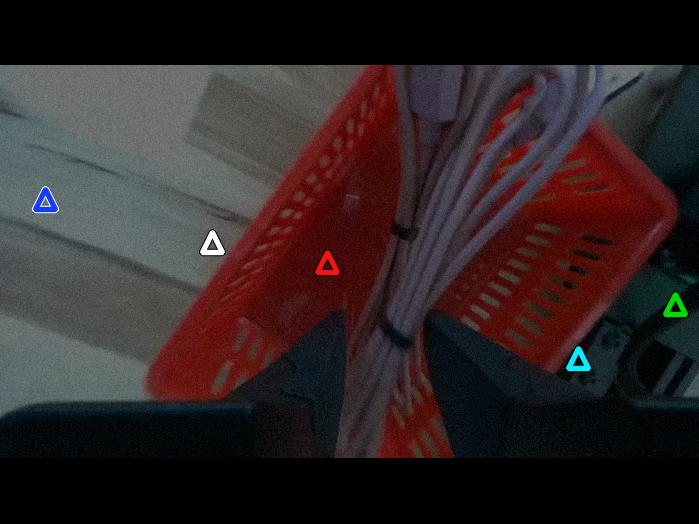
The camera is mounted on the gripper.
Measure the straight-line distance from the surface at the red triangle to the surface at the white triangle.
5 centimeters

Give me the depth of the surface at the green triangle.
16 centimeters

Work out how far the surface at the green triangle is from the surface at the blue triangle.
28 centimeters

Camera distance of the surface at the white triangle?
16 centimeters

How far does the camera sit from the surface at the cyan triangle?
17 centimeters

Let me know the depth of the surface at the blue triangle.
15 centimeters

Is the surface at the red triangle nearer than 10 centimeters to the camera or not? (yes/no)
no

